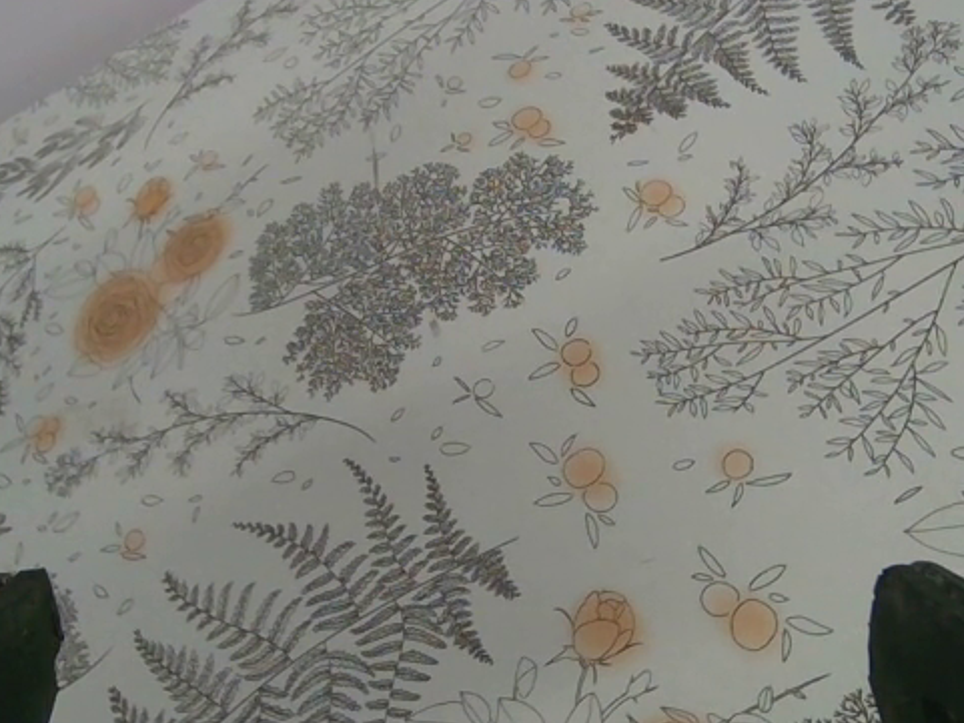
Q1. Please estimate the fingertips' distance from the flowered table cover at (648, 257). Tell me briefly.
A1. My estimate: 19.9 cm.

